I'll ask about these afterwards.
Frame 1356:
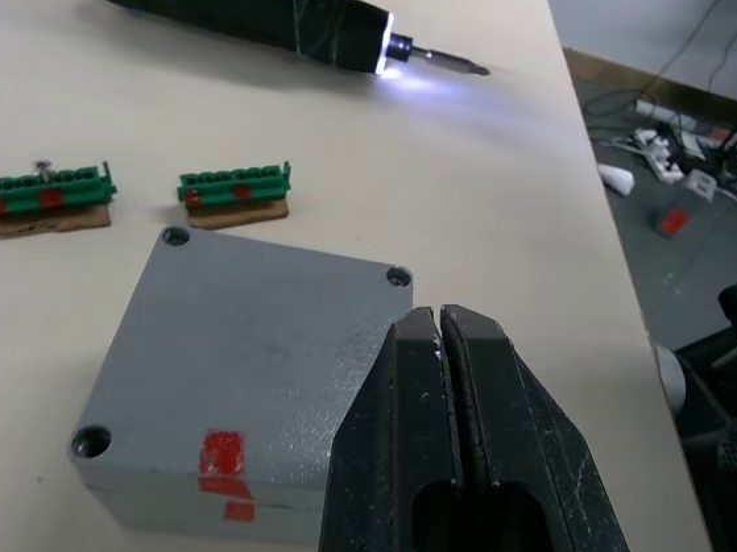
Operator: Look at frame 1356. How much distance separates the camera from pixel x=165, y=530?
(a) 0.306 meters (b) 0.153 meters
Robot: (b)
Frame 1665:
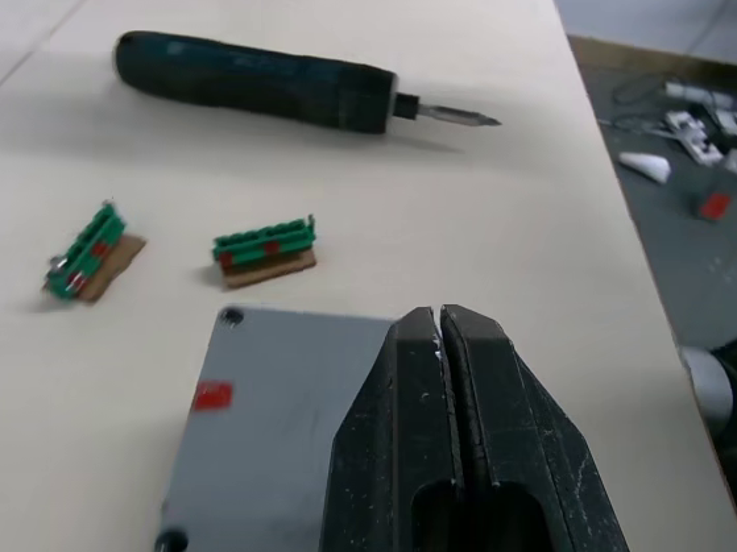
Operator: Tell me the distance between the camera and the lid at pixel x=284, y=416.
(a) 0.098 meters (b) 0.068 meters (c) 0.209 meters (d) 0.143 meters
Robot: (d)
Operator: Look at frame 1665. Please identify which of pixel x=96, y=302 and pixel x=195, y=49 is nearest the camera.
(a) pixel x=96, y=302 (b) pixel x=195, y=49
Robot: (a)
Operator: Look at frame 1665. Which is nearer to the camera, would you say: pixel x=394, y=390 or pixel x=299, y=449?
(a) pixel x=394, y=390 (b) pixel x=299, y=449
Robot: (a)
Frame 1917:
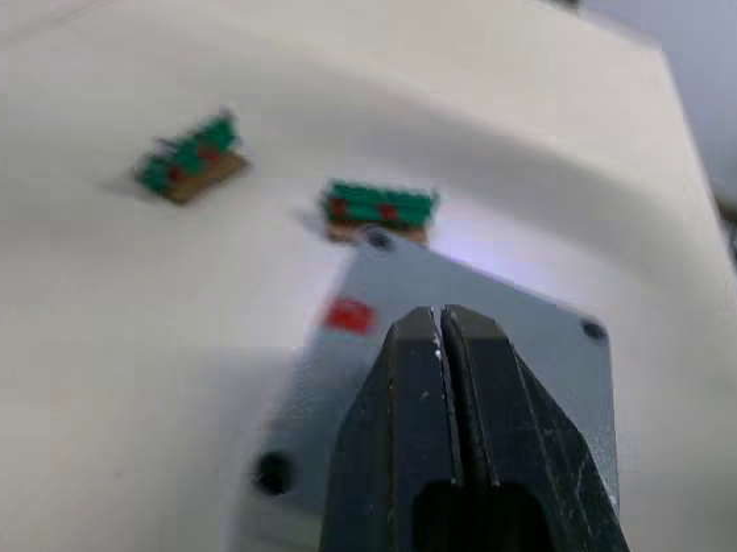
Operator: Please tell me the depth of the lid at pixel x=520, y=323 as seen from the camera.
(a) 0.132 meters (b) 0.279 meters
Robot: (a)
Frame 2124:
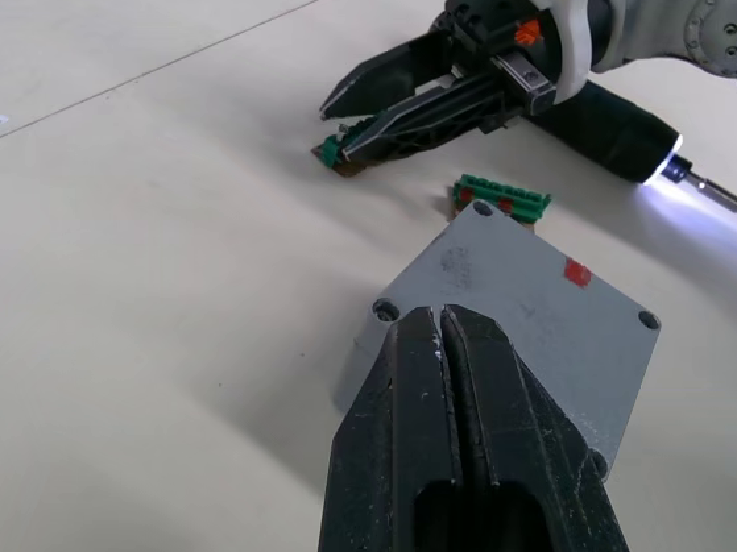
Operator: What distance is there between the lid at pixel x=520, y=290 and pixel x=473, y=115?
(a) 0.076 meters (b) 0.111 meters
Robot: (b)
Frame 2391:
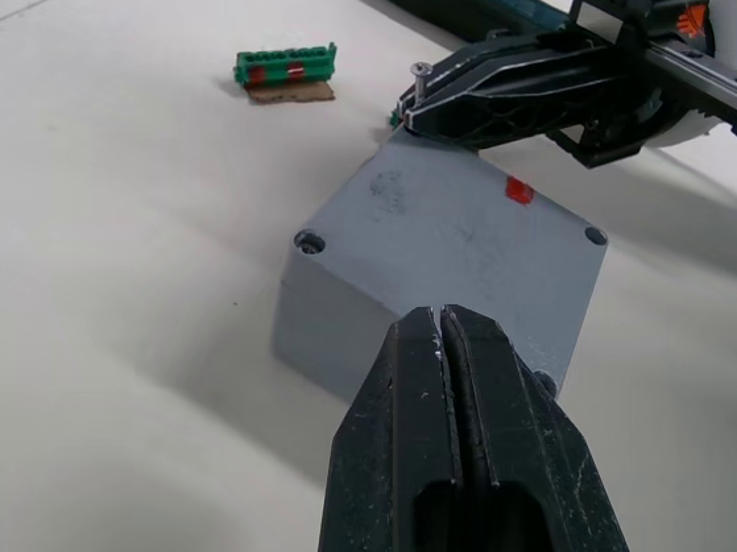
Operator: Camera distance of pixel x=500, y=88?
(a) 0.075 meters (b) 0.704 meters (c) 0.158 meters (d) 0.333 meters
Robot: (c)
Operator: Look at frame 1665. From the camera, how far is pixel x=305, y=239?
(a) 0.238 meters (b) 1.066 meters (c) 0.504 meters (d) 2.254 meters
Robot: (a)
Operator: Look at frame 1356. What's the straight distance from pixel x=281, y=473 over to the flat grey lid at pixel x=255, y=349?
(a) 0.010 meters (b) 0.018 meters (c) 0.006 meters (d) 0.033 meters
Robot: (d)
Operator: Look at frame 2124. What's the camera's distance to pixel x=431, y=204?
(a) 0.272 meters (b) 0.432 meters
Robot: (a)
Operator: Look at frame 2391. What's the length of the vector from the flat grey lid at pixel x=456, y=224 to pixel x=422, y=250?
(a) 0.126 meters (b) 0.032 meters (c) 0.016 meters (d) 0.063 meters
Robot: (c)
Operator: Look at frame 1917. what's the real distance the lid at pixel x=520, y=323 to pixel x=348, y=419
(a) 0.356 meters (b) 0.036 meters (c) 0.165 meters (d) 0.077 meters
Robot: (d)
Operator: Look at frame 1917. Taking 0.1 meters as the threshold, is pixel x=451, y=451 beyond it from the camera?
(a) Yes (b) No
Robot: (b)
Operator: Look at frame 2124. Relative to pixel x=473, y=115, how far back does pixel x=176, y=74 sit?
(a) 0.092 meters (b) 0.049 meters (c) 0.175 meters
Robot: (b)
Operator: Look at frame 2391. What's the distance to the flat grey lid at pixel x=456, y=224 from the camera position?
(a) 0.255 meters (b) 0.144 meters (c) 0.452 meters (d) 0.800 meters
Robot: (b)
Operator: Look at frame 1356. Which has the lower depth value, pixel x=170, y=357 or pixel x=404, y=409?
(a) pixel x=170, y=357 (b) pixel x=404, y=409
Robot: (b)
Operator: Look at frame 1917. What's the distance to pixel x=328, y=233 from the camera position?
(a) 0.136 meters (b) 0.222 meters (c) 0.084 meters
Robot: (b)
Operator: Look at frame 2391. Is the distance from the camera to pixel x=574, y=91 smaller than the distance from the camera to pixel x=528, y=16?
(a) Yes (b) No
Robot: (a)
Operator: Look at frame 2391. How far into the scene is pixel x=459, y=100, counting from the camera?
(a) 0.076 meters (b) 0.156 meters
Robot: (b)
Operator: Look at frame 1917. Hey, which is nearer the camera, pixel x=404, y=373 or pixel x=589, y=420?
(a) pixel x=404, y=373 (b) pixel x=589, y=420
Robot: (a)
